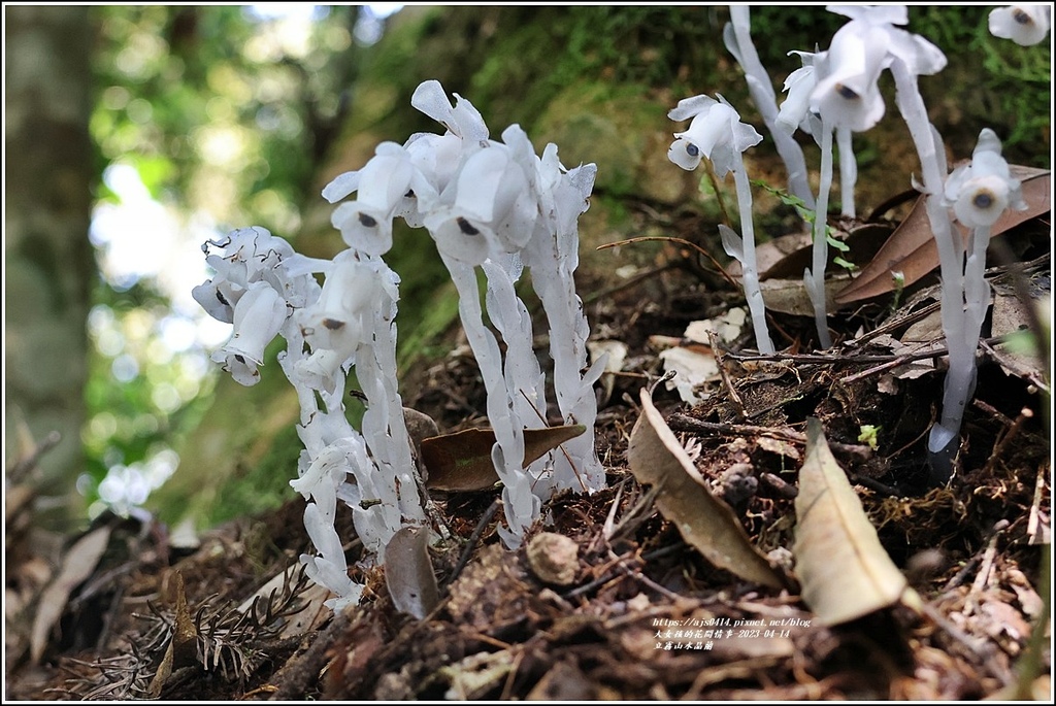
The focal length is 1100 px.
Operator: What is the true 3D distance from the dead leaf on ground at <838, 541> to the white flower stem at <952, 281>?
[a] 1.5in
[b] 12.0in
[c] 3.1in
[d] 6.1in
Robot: c
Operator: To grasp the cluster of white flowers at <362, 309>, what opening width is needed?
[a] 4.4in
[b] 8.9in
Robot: a
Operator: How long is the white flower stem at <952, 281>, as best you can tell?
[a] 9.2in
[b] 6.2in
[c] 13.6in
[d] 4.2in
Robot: d
